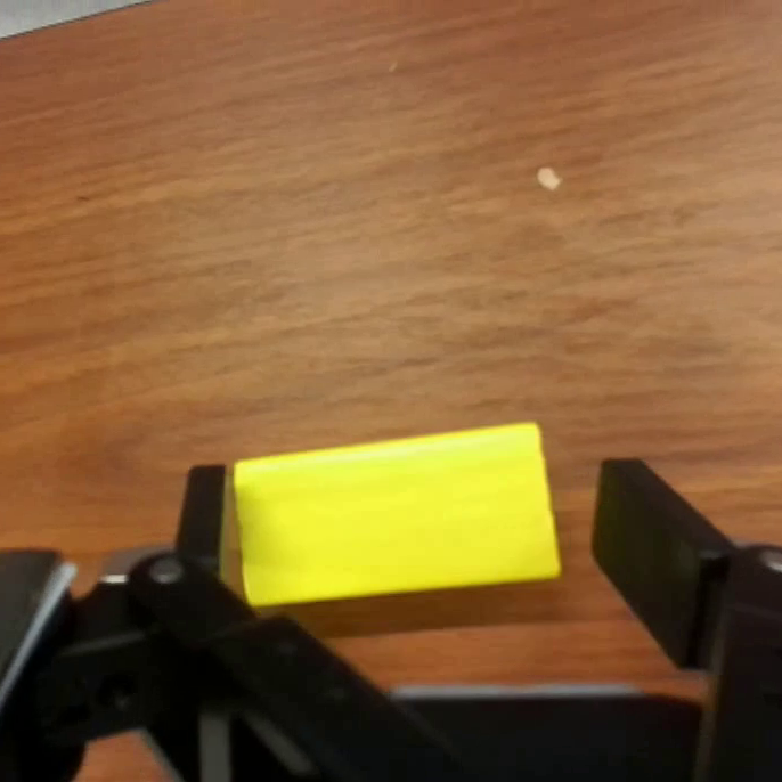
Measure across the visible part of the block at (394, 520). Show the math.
Physical span ≈ 3.0 cm
Opposite edges: (386, 443), (403, 590)
Apparent span = √((403 − 386)² + (590 − 443)²) = 148 px
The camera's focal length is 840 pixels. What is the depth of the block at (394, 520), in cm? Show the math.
Distance from the camera = focal length × physical span / apparent span = 840 × 3.0 / 148 = 17.0 cm
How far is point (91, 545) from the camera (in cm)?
21.2
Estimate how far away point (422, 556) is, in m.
0.166
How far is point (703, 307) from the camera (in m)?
0.187
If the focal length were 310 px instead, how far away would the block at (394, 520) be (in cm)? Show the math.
Distance from the camera = focal length × physical span / apparent span = 310 × 3.0 / 148 = 6.3 cm
